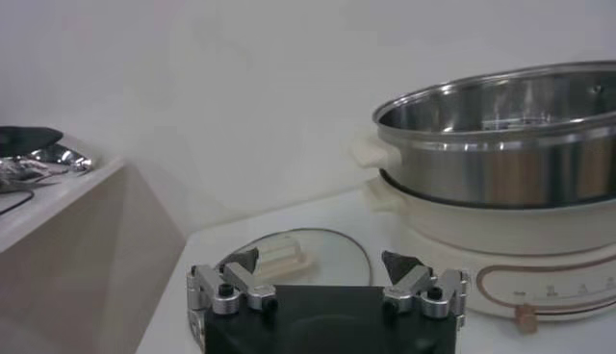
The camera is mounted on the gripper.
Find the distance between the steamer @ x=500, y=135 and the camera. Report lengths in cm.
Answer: It's 26.3 cm away.
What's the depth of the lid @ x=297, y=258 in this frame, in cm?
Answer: Approximately 47.8 cm.
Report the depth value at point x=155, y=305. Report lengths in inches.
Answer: Around 32.3 in.
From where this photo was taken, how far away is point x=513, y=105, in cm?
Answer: Somewhere near 46.5 cm.
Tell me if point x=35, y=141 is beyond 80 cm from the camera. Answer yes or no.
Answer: no
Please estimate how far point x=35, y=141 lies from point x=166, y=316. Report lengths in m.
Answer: roughly 0.412 m
